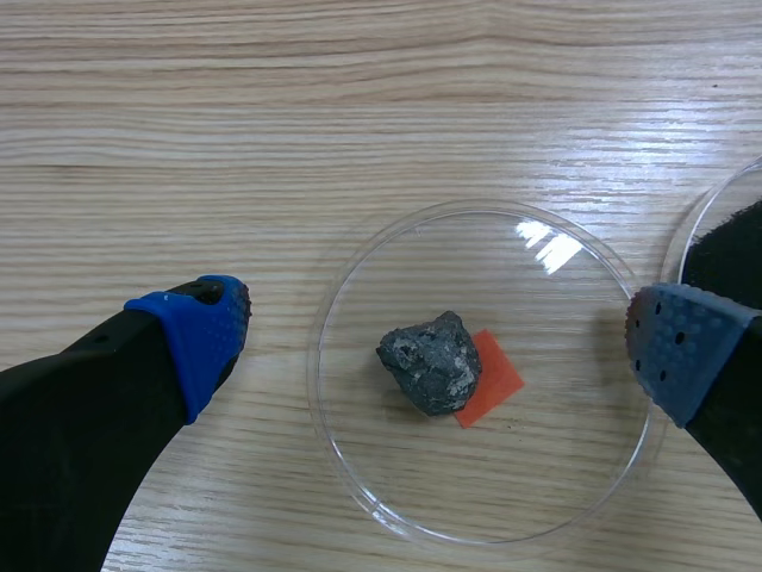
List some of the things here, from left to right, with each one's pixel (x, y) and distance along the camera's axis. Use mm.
dark gray rock: [436, 364]; 115 mm
orange paper square: [499, 379]; 128 mm
clear petri dish: [541, 470]; 126 mm
black powder: [726, 261]; 124 mm
clear petri dish: [742, 190]; 127 mm

